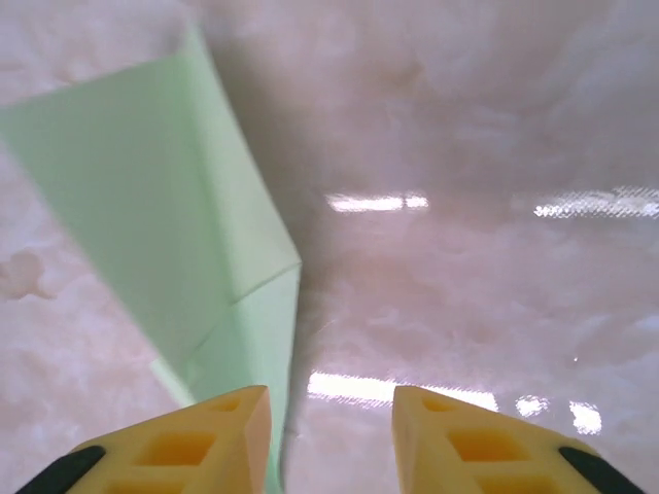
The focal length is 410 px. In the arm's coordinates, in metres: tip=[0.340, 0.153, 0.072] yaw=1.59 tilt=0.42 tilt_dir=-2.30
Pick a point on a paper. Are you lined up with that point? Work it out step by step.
Paper: pixel (224, 314)
Spot straight below the gripper: (385, 312)
Error right in the image ≈ -0.071 m
Error up in the image ≈ -0.008 m
Image right, in the arm's axes = (cos(yaw), sin(yaw)) = (cos(1.59), sin(1.59)) = (-0.019, 1.000)
Image up, in the arm's axes = (-sin(yaw), cos(yaw)) = (-1.000, -0.019)
Move = error right × image right + error up × image up = -0.071 × (-0.019, 1.000) + (-0.008) × (-1.000, -0.019) = (0.009, -0.071) m
Goal = tip + move = (0.340, 0.153) + (0.009, -0.071) = (0.349, 0.082) m
Length of the move = √(0.009² + (-0.071)²) = 0.072 m
Lined up (within 0.02 m)? 0.072 ≥ 0.02, so no
